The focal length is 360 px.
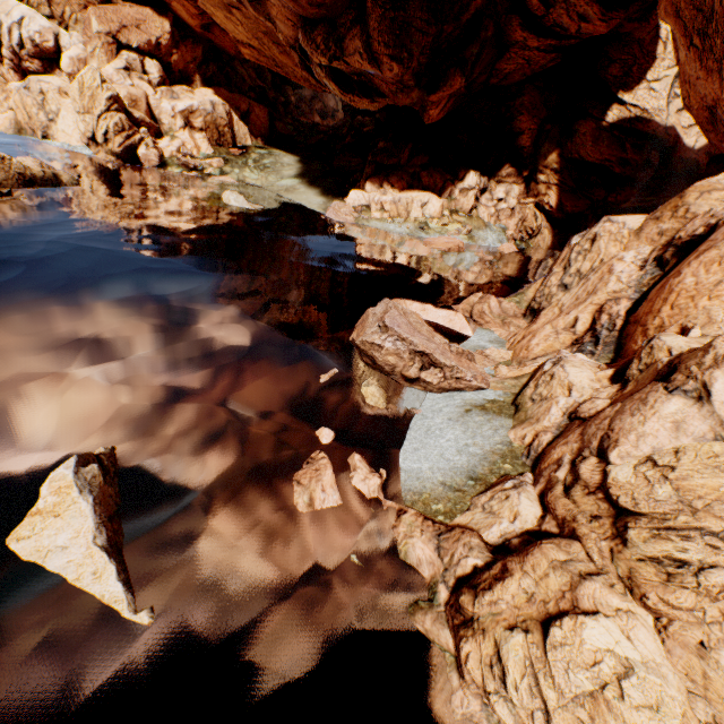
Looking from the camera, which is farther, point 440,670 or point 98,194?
point 98,194

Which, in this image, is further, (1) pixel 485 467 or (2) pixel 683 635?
(1) pixel 485 467

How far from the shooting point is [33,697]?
513 centimetres

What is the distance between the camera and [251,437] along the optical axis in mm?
10000

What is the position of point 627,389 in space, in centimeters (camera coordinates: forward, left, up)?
(894, -655, -68)

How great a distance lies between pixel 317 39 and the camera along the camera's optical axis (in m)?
30.8

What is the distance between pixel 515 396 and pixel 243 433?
9.09 m

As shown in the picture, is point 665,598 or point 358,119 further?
point 358,119

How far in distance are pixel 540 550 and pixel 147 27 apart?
222ft

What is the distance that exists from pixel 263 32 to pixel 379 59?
1896 centimetres

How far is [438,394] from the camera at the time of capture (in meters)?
13.4

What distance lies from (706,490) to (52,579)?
11.3m

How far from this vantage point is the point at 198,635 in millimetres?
6090

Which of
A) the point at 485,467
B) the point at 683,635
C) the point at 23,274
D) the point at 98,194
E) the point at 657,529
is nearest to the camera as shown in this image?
the point at 683,635

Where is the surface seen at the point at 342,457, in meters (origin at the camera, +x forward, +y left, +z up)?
(9.95, 0.54, -2.63)

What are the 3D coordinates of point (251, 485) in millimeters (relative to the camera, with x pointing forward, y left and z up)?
(8703, 2652, -2978)

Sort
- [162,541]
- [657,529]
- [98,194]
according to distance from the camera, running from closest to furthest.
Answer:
1. [657,529]
2. [162,541]
3. [98,194]

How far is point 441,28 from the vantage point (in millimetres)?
28969

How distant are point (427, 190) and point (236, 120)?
1226 inches

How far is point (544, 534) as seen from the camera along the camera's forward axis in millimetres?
7445

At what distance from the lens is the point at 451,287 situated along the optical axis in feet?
81.5

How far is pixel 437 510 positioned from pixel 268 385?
21.5ft

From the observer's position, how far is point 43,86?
140 feet
